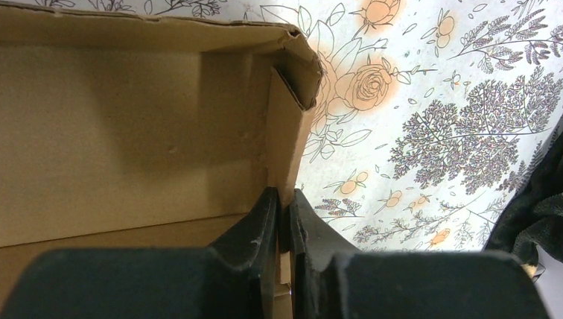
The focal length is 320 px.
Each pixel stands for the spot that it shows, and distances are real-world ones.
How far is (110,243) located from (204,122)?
0.075m

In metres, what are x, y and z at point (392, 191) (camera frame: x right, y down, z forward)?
(0.079, 0.023, 0.229)

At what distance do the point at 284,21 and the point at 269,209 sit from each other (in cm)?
8.0

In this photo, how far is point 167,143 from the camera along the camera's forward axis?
14.4 cm

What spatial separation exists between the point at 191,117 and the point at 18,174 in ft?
0.233

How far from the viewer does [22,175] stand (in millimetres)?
129

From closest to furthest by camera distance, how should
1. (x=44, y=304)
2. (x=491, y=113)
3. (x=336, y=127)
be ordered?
(x=44, y=304), (x=336, y=127), (x=491, y=113)

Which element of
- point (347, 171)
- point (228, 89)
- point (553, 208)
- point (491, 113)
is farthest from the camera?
point (553, 208)

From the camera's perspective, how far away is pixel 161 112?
13.6 cm

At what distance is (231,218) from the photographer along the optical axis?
0.586 ft

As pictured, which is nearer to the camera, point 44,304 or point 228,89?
point 44,304

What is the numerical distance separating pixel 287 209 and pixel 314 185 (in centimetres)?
7.0

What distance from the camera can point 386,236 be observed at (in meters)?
0.257

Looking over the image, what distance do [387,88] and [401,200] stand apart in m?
0.098

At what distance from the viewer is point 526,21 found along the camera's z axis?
18.9 centimetres

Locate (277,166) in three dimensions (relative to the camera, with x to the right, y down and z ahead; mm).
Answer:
(-2, 3, 141)

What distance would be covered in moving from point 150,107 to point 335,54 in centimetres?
8.8

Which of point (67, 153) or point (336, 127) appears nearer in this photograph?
point (67, 153)

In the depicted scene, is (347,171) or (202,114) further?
(347,171)

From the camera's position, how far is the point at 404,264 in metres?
0.033

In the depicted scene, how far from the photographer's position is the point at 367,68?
16.5cm

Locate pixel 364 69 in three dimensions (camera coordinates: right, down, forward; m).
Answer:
(0.043, -0.046, 0.165)

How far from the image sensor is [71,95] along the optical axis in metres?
0.120
